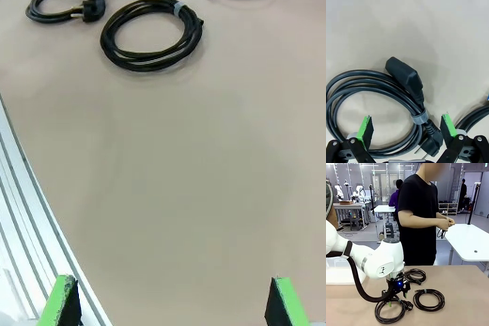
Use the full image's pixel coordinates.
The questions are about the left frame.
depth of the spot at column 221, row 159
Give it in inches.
14.9 in
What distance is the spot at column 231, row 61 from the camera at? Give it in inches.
17.4 in
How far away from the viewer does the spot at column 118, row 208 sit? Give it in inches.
14.4 in
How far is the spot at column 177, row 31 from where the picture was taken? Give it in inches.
19.0 in
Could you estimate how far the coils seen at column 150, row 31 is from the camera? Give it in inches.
19.3 in
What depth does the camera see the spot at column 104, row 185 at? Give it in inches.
15.0 in
